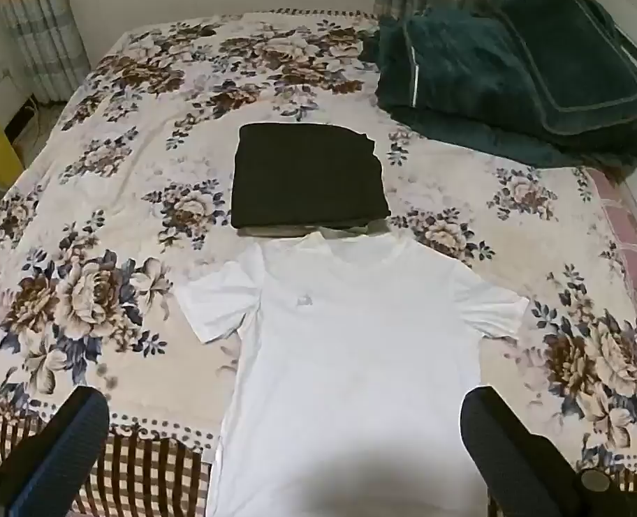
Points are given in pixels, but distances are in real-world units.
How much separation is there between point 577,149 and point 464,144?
0.356 m

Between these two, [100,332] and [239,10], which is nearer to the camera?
[100,332]

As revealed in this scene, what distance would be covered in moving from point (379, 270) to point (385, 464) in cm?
39.6

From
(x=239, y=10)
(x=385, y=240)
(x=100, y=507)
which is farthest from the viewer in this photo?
(x=239, y=10)

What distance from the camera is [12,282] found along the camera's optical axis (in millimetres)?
820

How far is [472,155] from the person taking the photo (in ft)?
3.635

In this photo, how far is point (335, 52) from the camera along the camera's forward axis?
53.77 inches

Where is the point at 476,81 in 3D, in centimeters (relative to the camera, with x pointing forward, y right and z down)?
(105.7, 44.2, -48.7)

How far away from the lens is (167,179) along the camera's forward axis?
101.3 cm

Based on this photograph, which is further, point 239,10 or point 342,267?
point 239,10

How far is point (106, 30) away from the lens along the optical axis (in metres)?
1.835

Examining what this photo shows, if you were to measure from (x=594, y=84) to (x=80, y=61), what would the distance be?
2344mm

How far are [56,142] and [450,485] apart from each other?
1.374 metres

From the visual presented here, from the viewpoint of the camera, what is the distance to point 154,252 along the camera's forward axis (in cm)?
88.1

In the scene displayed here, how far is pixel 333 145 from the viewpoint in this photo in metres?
0.904

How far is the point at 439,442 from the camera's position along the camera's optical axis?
68.3cm

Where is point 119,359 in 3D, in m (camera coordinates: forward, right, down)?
(0.736, -0.375, 0.193)

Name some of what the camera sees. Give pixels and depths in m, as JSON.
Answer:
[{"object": "bed", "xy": [56, 294], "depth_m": 0.808}, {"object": "white T-shirt", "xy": [343, 384], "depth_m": 0.739}, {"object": "folded dark garment", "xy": [308, 175], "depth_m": 0.876}]
